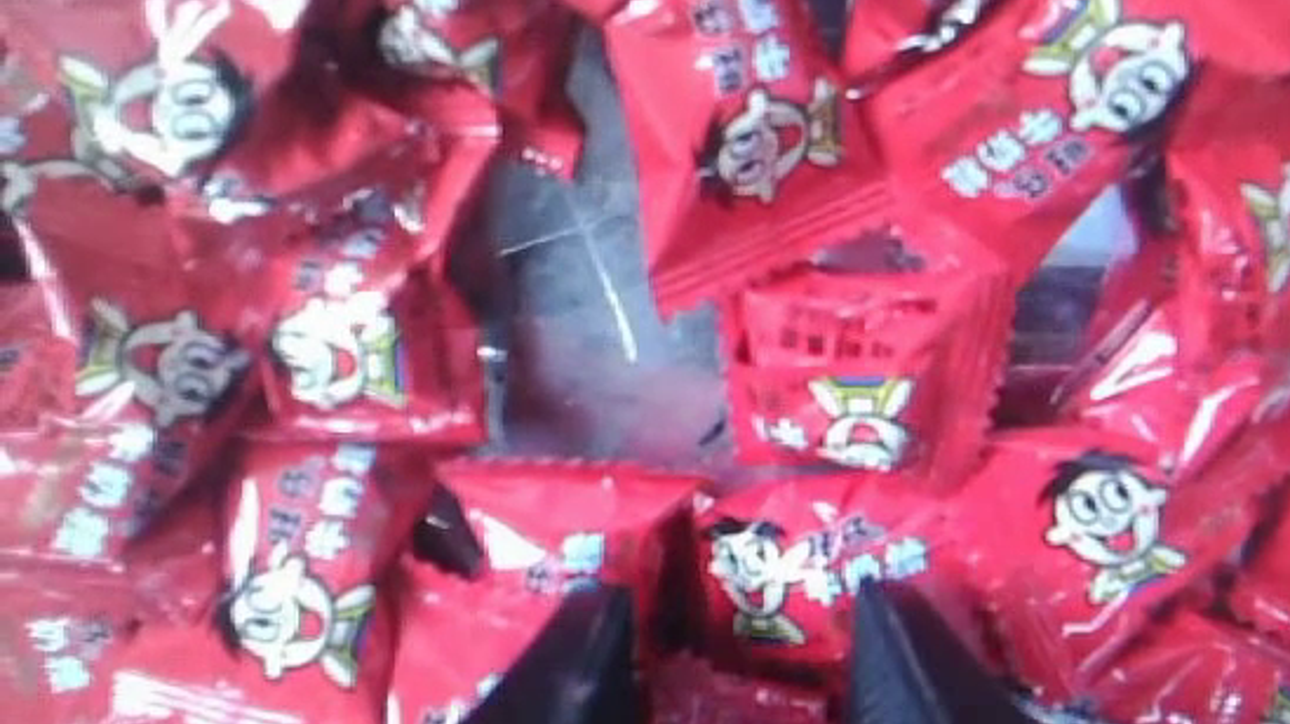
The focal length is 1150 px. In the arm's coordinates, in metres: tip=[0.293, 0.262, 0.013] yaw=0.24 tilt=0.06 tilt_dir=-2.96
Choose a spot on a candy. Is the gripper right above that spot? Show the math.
Candy: pixel (785, 570)
Where the gripper would land: (750, 594)
Error right in the picture ≈ 0.004 m
Error up in the picture ≈ 0.003 m
Picture right, in the arm's axes = (cos(yaw), sin(yaw)) = (cos(0.24), sin(0.24)) = (0.971, 0.238)
Picture up, in the arm's axes = (-sin(yaw), cos(yaw)) = (-0.238, 0.971)
Move = error right × picture right + error up × picture up = 0.004 × (0.971, 0.238) + 0.003 × (-0.238, 0.971) = (0.003, 0.004) m
Goal = tip + move = (0.293, 0.262) + (0.003, 0.004) = (0.296, 0.266) m
Distance to move = √(0.003² + 0.004²) = 0.005 m
Lined up (within 0.02 m)? 0.005 < 0.02, so yes
